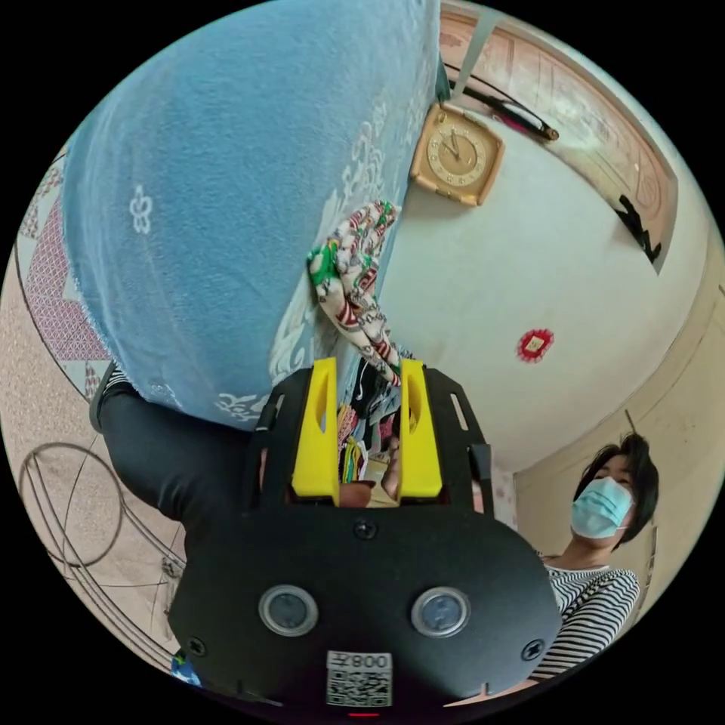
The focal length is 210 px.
(1) Say the depth of the spot at pixel 504,337.
Solution: ~1126 millimeters
(2) Which would the camera see as farther away: the spot at pixel 487,422 or the spot at pixel 237,303?
Solution: the spot at pixel 487,422
(3) Need depth of the spot at pixel 415,221 from the camera.
Solution: ~814 millimeters
(4) The spot at pixel 487,422 and the spot at pixel 445,535: distance?
Solution: ~2077 millimeters
